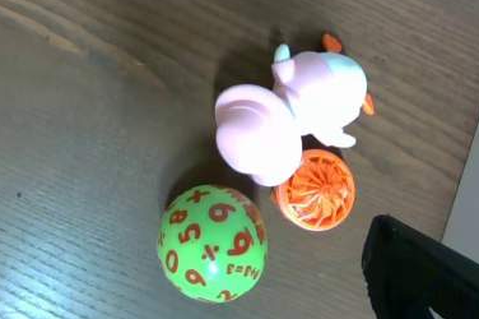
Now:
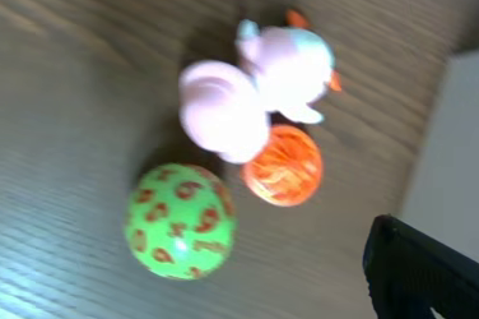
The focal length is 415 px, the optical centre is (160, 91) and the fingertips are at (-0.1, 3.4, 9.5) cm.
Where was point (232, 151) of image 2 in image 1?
[265, 174]
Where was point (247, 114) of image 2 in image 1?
[281, 137]
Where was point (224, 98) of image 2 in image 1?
[258, 121]
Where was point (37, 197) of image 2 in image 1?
[71, 213]
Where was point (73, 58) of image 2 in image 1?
[111, 78]
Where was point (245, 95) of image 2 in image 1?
[279, 118]
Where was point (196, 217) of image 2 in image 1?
[229, 240]
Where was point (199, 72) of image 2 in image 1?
[234, 95]
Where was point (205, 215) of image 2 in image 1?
[238, 238]
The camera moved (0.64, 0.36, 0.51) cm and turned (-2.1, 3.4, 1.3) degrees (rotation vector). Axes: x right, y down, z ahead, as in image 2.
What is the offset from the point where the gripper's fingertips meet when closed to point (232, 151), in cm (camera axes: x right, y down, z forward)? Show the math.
Match in image 1: (265, 174)
Lens distortion: small
Without the rotation = (265, 174) rotated by (2.1, -3.4, -1.3) degrees = (240, 155)
Shift in x = 240 - 232 = 8 px, too small to triangulate
Estimated depth ~ 25.3 cm
Right of the camera = (x - centre x) * depth / focal length = (232 - 160) * 25.3 / 415 = 4.4 cm
Down from the camera = (y - centre y) * depth / focal length = (151 - 91) * 25.3 / 415 = 3.7 cm
From the fingertips = (right, down, depth) - fingertips = (4.4, 3.7, 25.3) - (-0.1, 3.4, 9.5) = (4.5, 0.3, 15.8) cm
If I closed now, would that point be between the fingertips? no
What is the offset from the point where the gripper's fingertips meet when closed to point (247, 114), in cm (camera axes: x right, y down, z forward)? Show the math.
Match in image 1: (281, 137)
Lens distortion: small
Without the rotation = (281, 137) rotated by (2.1, -3.4, -1.3) degrees = (255, 119)
Shift in x = 255 - 247 = 8 px, too small to triangulate
Estimated depth ~ 24.4 cm
Right of the camera = (x - centre x) * depth / focal length = (247 - 160) * 24.4 / 415 = 5.1 cm
Down from the camera = (y - centre y) * depth / focal length = (114 - 91) * 24.4 / 415 = 1.4 cm
From the fingertips = (right, down, depth) - fingertips = (5.1, 1.4, 24.4) - (-0.1, 3.4, 9.5) = (5.2, -2.0, 14.9) cm
If I closed now, would that point be between the fingertips? no
